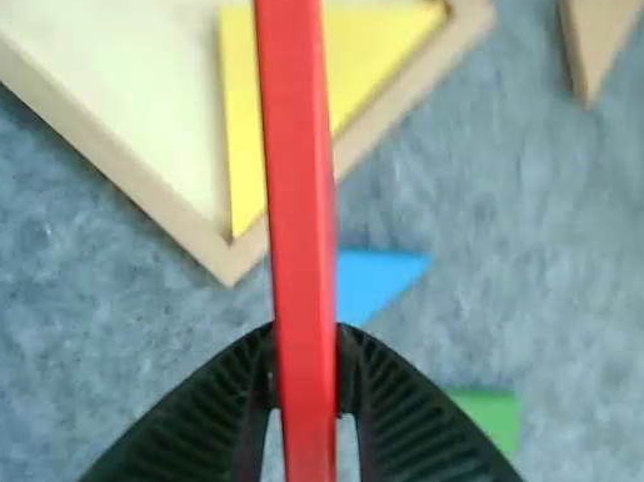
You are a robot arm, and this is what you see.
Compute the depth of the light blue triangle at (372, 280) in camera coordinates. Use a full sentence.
The scene depth at the light blue triangle at (372, 280) is 188 mm.

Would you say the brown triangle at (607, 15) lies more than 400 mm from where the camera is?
no

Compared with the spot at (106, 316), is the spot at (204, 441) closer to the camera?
yes

